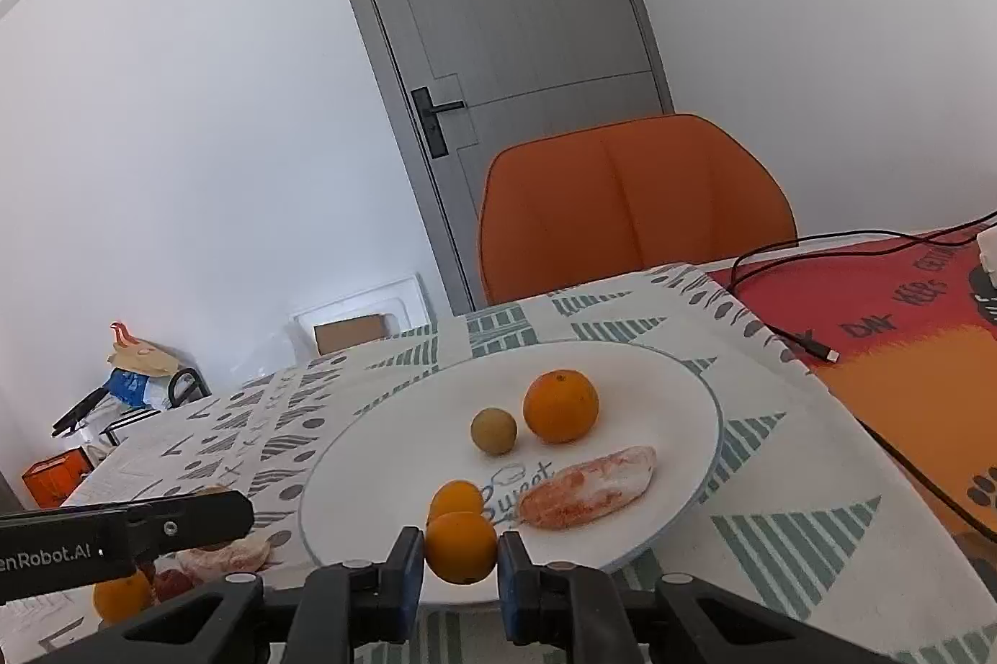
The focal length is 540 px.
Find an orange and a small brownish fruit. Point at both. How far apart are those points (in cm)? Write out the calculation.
Orange: pixel (122, 593), depth ≈ 25.0 cm
Small brownish fruit: pixel (492, 431), depth ≈ 29.8 cm
Difference across the image ≈ 23.2 cm
Depth difference = 29.8 - 25.0 = 4.8 cm
Distance = √(difference across the image² + depth difference²) = √(23.2² + 4.8²) = 23.7 cm
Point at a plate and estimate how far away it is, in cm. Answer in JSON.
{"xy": [687, 398], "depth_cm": 24.3}
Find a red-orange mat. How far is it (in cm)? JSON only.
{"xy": [917, 326], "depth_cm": 29.0}
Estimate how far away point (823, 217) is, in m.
0.884
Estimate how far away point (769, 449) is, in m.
0.238
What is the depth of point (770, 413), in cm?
25.9
